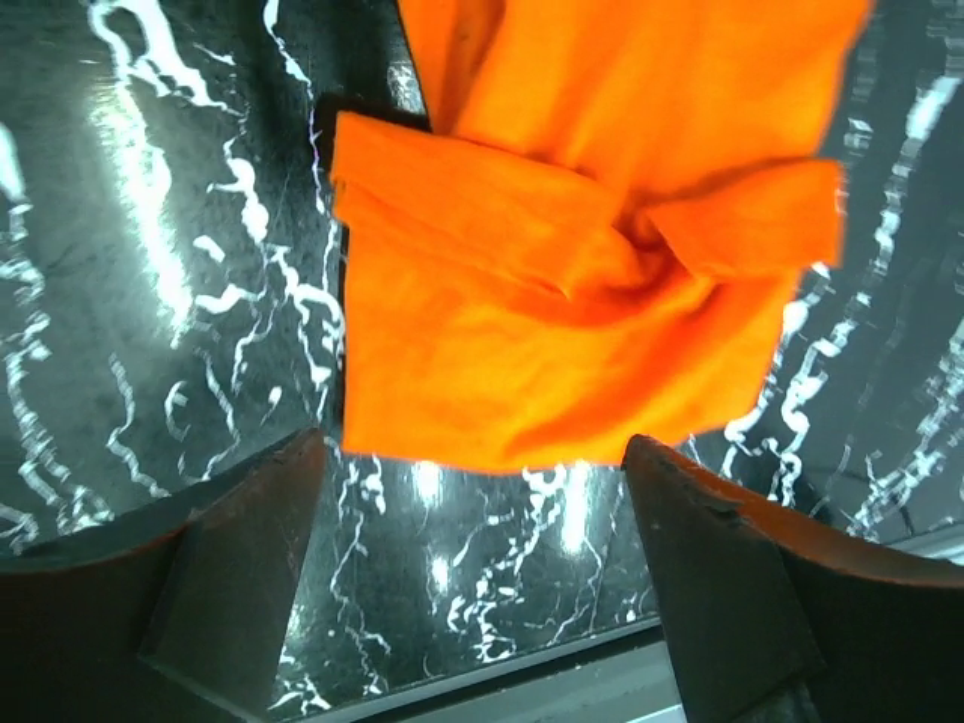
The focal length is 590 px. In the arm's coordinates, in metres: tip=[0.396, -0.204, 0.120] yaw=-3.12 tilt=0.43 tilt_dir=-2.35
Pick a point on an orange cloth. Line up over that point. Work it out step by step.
Orange cloth: pixel (577, 259)
Going straight down, the gripper lands at: (402, 289)
Gap right in the picture ~ 0.060 m
Gap up in the picture ~ 0.014 m
Picture right, in the arm's axes = (cos(yaw), sin(yaw)) = (cos(-3.12), sin(-3.12)) = (-1.000, -0.022)
Picture up, in the arm's axes = (-sin(yaw), cos(yaw)) = (0.022, -1.000)
Move = gap right * picture right + gap up * picture up = 0.060 * (-1.000, -0.022) + 0.014 * (0.022, -1.000) = (-0.060, -0.015) m
Goal = tip + move = (0.396, -0.204) + (-0.060, -0.015) = (0.336, -0.219) m
Distance to move = sqrt((-0.060)**2 + (-0.015)**2) = 0.062 m
Already lined up (within 0.02 m)? 0.062 >= 0.02, so no
